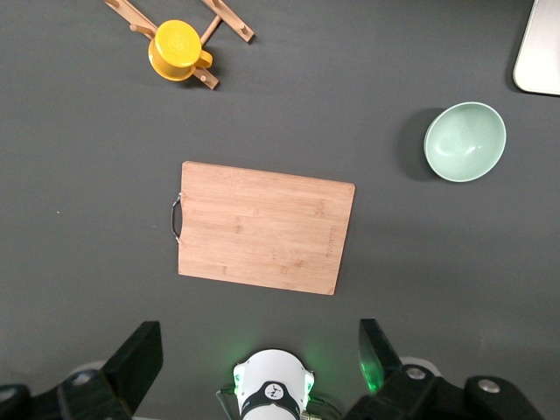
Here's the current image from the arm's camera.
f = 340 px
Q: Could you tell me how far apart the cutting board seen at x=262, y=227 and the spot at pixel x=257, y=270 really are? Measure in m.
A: 0.095 m
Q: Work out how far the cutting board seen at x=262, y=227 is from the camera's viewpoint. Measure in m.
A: 0.673 m
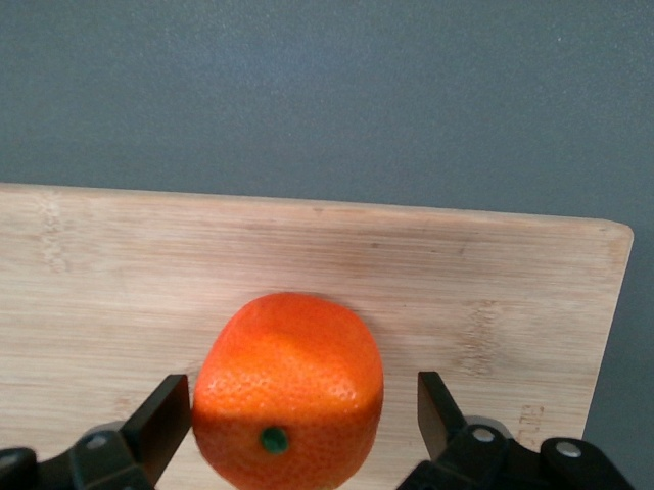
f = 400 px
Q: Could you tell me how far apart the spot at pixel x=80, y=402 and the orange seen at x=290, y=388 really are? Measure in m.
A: 0.128 m
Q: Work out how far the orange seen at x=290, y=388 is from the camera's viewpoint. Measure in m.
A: 0.122 m
